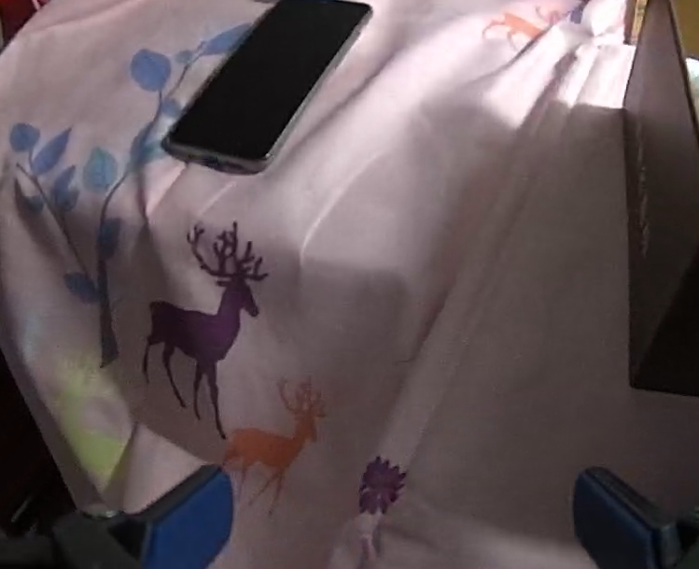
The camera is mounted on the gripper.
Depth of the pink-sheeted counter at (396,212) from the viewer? 37.8cm.
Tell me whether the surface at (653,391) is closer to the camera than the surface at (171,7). Yes.
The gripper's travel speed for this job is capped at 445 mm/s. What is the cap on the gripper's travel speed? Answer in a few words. 445 mm/s
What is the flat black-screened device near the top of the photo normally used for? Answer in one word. Communication
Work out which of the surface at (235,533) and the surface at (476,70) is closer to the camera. The surface at (235,533).
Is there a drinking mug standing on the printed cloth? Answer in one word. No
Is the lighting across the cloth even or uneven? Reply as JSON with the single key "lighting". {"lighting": "uneven"}
